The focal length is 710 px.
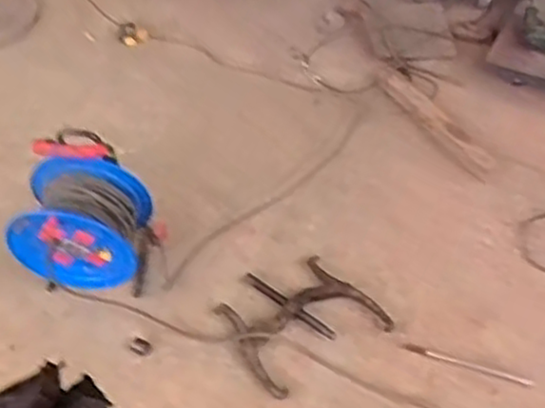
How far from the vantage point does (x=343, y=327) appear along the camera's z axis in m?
1.89

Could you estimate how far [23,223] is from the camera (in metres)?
1.75

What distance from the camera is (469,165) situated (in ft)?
7.53

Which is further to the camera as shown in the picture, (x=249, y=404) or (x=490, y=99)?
(x=490, y=99)

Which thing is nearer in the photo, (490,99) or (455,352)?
(455,352)

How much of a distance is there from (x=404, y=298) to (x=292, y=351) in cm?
36.4

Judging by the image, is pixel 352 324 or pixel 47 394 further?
pixel 352 324

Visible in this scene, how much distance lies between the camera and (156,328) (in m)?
1.90

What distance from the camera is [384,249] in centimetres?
207.8

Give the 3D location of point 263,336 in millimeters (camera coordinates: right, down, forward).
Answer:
(-22, 343, 1864)

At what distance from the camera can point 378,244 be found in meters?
2.09

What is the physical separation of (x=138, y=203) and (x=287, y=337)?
531 mm

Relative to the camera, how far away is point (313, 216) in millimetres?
2153

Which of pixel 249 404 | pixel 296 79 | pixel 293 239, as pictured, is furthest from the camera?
pixel 296 79

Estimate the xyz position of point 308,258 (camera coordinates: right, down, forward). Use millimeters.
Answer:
(106, 159, 2091)

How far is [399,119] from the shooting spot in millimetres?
2566

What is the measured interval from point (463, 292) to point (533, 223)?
37.5 centimetres

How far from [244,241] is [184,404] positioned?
1.929 feet

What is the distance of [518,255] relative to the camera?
205.9 centimetres

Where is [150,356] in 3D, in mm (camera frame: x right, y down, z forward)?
(-312, 391, 1858)

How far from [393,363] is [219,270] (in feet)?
2.01

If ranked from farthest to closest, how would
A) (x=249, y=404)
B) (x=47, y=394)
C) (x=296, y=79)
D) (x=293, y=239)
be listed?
(x=296, y=79) → (x=293, y=239) → (x=249, y=404) → (x=47, y=394)

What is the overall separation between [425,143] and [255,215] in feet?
2.18
